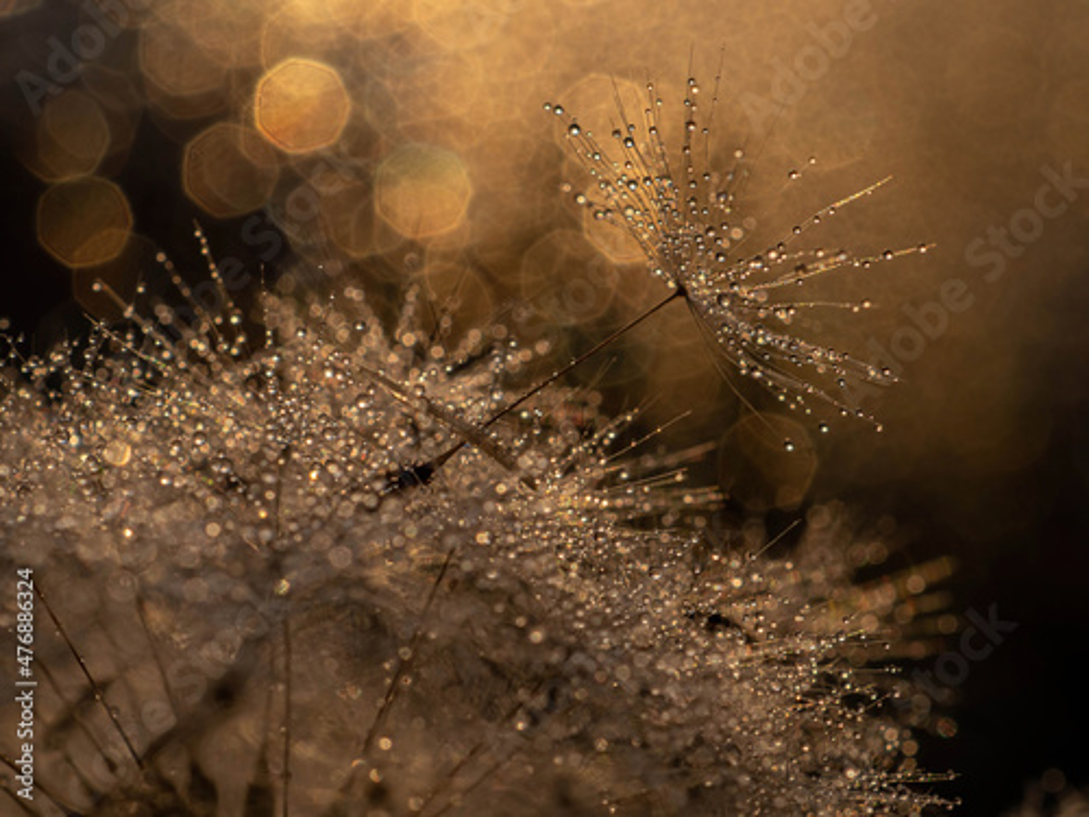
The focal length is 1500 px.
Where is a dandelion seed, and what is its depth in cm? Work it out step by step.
Position in the image: (719, 251)
Endpoints: (558, 107), (867, 417)
Apparent size = sqrt((867 - 558)^2 + (417 - 107)^2) = 438 px
Actual size: about 1.3 cm
Distance = focal length * actual size / apparent size = 1500 * 1.3 / 438 = 4.5 cm
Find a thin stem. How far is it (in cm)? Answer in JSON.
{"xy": [565, 371], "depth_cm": 4.2}
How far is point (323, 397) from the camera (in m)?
0.044
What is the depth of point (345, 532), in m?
0.041
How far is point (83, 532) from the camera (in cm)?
4.1
